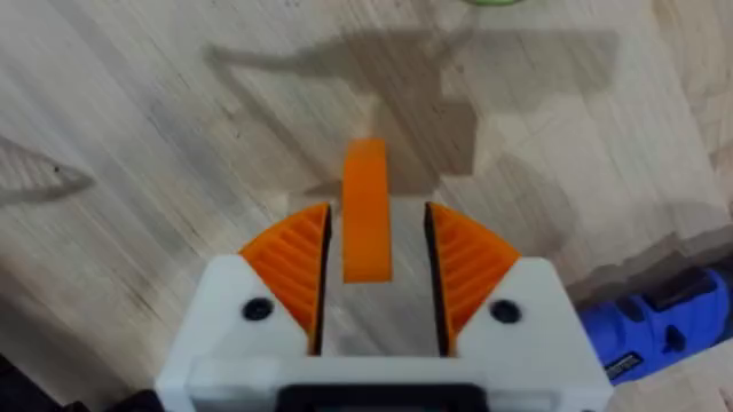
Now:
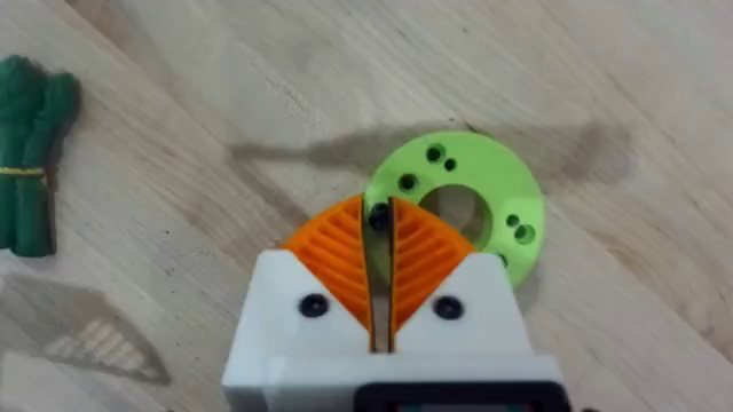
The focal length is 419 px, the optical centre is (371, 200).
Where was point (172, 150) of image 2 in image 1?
out of view
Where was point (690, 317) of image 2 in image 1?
[689, 88]
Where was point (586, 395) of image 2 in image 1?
[564, 139]
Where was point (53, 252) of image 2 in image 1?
out of view
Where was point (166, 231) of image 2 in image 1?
out of view
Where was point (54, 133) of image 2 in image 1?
out of view
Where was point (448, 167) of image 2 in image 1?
out of view
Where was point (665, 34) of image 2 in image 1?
out of view
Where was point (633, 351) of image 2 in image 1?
[624, 108]
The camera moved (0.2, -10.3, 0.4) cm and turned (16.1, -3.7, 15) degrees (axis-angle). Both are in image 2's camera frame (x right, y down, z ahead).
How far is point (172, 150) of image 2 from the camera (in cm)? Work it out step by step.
Match in image 1: out of view, so can't triangulate
Depth by eye ≈ 22.3 cm
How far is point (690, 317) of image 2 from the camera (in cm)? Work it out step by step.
Match in image 1: (689, 88)
Lens distortion: small
Corrected for the turn = (689, 88) rotated by (-16.1, 3.7, -15) degrees = (687, 125)
Shift in y = 125 - 317 = -192 px
Pixels from centre = 125 - 200 = -75 px
Depth = (focal length * move down - pixels from centre * move ahead) / shift = (419 * (-10.3) - (-75) * 0.4) / (-192) = (-4315.7 - (-30)) / (-192) = -4285.7 / (-192) = 22.3 cm
